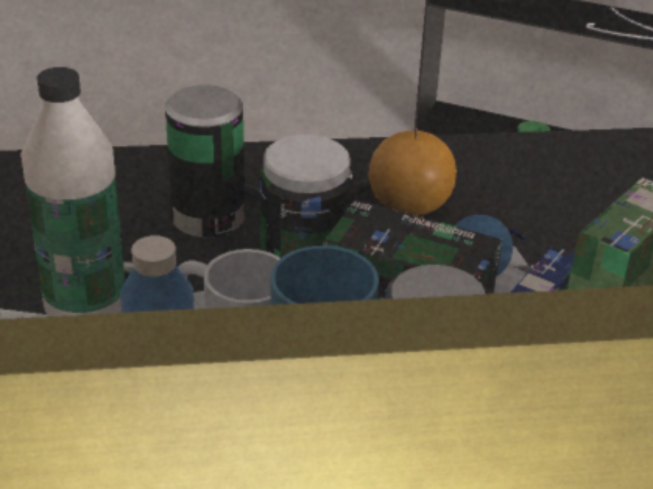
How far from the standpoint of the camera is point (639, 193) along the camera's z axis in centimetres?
81.7

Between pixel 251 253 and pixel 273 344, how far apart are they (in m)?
0.657

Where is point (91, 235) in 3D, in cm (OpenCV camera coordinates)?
(-18.0, -0.7, 93.0)

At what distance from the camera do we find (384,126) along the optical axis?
2.766 m

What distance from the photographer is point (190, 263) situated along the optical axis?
0.937 meters

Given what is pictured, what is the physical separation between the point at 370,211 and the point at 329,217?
0.034m

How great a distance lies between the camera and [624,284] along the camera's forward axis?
777 millimetres

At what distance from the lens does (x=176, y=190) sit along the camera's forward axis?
41.72 inches

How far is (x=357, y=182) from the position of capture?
114.5 cm

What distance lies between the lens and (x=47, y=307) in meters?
0.982

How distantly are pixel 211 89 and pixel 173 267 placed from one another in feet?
0.824

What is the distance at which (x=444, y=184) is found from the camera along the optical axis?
1085mm

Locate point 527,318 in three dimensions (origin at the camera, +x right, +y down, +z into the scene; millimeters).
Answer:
(49, 18, 292)

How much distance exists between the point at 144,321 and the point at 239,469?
45mm

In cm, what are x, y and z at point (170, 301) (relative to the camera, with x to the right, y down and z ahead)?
(-10.9, 4.0, 84.9)

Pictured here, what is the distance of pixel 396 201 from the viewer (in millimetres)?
1088
